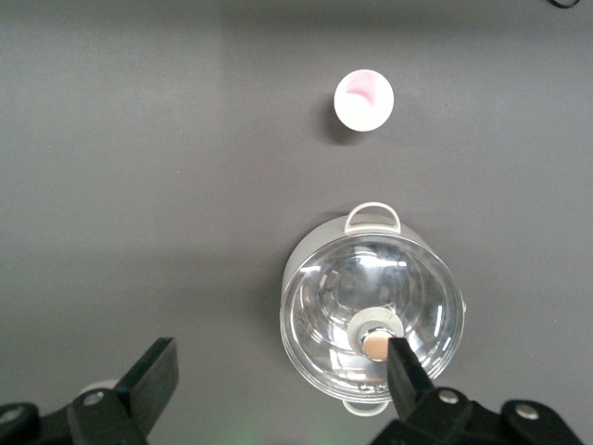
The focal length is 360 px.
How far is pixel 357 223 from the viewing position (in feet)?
1.553

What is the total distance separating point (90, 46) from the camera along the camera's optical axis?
530 millimetres

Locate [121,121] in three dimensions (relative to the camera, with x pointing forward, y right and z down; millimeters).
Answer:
(551, -274, -158)

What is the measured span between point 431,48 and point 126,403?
57.6 centimetres

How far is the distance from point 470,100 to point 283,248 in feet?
1.203

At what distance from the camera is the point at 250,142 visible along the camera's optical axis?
0.555m

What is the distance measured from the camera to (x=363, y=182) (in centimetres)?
56.5

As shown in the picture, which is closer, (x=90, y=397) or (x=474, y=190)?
(x=90, y=397)

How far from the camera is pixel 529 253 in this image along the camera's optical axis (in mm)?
583

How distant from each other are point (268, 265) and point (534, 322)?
464 millimetres

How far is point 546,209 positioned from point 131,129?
66.8 centimetres

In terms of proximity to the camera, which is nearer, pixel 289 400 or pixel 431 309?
pixel 431 309

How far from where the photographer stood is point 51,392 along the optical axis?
649 millimetres

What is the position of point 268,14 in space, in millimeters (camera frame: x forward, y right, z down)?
(519, -45, -305)

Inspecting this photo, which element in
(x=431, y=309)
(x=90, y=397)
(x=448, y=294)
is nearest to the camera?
(x=90, y=397)

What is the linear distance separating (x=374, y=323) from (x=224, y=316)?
0.965ft

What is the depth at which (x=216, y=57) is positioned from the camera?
1.742 ft

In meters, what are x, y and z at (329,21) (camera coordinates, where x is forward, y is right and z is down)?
(0.520, 0.044, -0.295)

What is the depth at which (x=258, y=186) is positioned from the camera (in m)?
0.569

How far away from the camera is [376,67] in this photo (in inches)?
20.92

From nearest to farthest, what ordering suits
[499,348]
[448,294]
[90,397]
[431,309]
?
[90,397] < [448,294] < [431,309] < [499,348]

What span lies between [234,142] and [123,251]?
0.856 feet
